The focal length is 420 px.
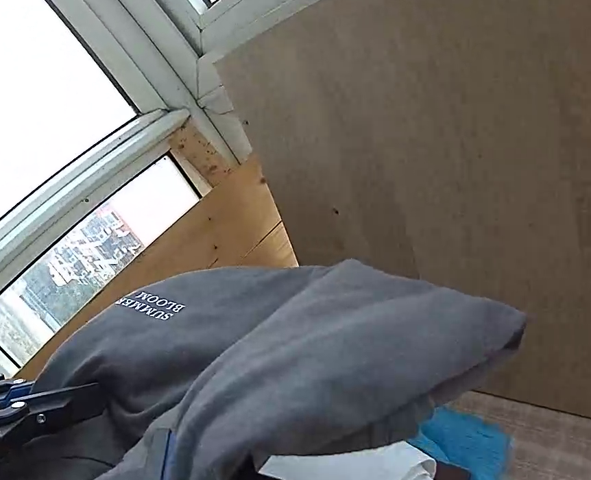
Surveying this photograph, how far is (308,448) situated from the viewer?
101 mm

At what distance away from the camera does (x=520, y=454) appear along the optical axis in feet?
1.105

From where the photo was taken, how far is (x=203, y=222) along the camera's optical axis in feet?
1.691

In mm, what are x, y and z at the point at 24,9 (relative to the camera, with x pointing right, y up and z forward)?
(-363, 375, 471)

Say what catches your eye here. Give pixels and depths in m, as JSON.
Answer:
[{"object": "grey garment", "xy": [335, 354], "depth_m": 0.115}]

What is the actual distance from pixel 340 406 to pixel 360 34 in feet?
0.957

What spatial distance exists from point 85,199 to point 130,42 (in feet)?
0.755

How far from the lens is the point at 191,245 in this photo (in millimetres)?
510

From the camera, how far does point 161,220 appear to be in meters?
0.575

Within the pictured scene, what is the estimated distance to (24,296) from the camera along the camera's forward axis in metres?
0.450

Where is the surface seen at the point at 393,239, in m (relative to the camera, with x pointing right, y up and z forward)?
(0.092, 0.003, 0.392)

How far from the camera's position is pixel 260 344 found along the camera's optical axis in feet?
0.412

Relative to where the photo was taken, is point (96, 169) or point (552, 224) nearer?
point (552, 224)

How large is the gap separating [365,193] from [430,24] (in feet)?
0.560

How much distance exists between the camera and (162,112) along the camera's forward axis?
0.543 m

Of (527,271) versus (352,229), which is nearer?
(527,271)

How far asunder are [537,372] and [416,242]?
0.167 meters
